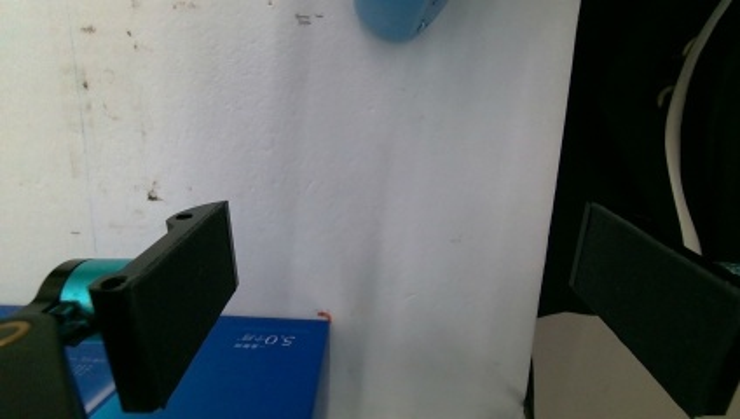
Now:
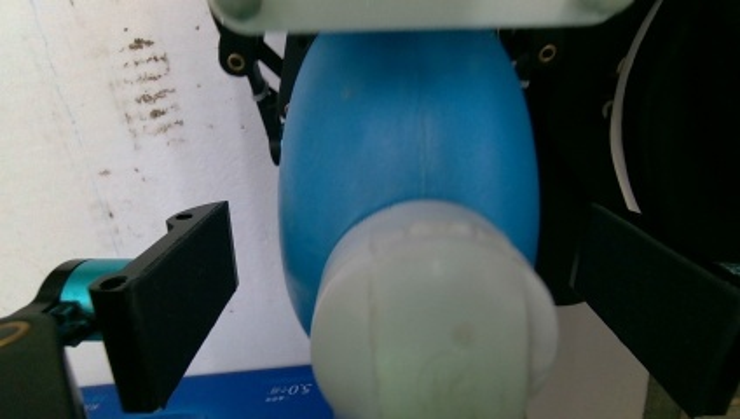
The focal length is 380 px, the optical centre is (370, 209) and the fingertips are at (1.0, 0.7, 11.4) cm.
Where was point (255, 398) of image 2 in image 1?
[223, 342]
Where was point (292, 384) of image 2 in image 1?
[270, 334]
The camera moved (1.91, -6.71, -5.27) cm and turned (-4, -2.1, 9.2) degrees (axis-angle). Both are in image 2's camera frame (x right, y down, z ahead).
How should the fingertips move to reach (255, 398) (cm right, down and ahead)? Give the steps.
In image 1: (223, 342)
Lens distortion: small
Without the rotation = (223, 342) rotated by (4, 2.1, -9.2) degrees = (262, 331)
Parallax in y = 331 − 398 = -67 px
Pixels from centre = 331 − 209 = 122 px
Depth = (focal length × move down − pixels from centre × move ahead) ÷ parallax = (380 × (-6.71) − 122 × (-5.27)) ÷ (-67) = (-2549.8 − (-642.94)) ÷ (-67) = -1906.86 ÷ (-67) = 28.5 cm
Right of the camera = (x − centre x) × depth ÷ focal length = (255 − 370) × 28.5 ÷ 380 = -8.6 cm
Down from the camera = (y − centre y) × depth ÷ focal length = (398 − 209) × 28.5 ÷ 380 = 14.2 cm
Offset = (right, down, depth) − fingertips = (-8.6, 14.2, 28.5) − (1.0, 0.7, 11.4) = (-9.6, 13.5, 17.1) cm
Between the fingers? no
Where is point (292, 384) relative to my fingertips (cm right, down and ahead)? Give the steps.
In image 1: (270, 334)
Lens distortion: small
Without the rotation = (270, 334) rotated by (4, 2.1, -9.2) degrees = (305, 317)
Parallax in y = 317 − 384 = -67 px
Pixels from centre = 317 − 209 = 108 px
Depth = (focal length × move down − pixels from centre × move ahead) ÷ parallax = (380 × (-6.71) − 108 × (-5.27)) ÷ (-67) = (-2549.8 − (-569.16)) ÷ (-67) = -1980.64 ÷ (-67) = 29.6 cm
Right of the camera = (x − centre x) × depth ÷ focal length = (292 − 370) × 29.6 ÷ 380 = -6.1 cm
Down from the camera = (y − centre y) × depth ÷ focal length = (384 − 209) × 29.6 ÷ 380 = 13.6 cm
Offset = (right, down, depth) − fingertips = (-6.1, 13.6, 29.6) − (1.0, 0.7, 11.4) = (-7.1, 12.9, 18.2) cm
Between the fingers? no
